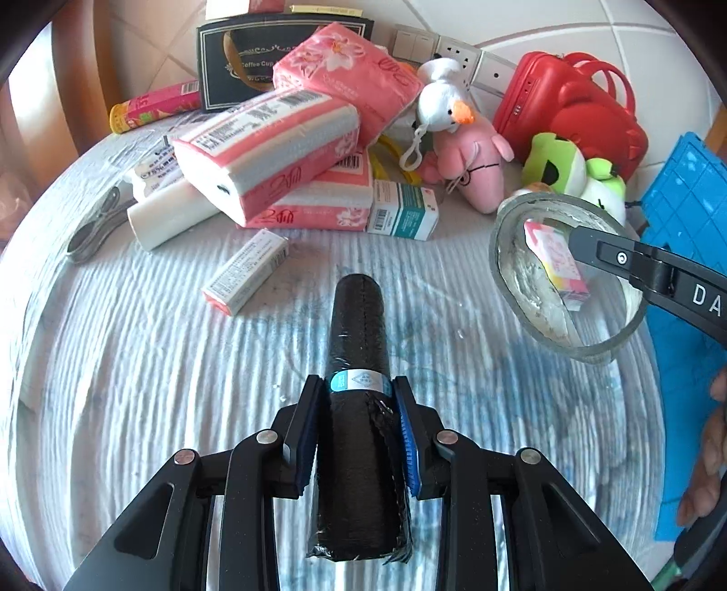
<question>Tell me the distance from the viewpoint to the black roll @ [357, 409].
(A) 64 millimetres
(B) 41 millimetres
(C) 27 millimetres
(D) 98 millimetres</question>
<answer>D</answer>
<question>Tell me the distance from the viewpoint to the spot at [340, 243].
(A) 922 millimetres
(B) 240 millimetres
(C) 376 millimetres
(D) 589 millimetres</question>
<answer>B</answer>
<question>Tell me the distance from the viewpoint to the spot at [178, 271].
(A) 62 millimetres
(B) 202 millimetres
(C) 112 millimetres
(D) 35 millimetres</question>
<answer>B</answer>
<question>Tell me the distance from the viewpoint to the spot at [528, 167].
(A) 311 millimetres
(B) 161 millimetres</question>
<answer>A</answer>
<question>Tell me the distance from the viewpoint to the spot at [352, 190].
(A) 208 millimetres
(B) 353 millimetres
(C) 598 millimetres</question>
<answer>A</answer>
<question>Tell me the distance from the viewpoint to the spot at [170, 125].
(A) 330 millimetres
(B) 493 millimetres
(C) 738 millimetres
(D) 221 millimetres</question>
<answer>A</answer>
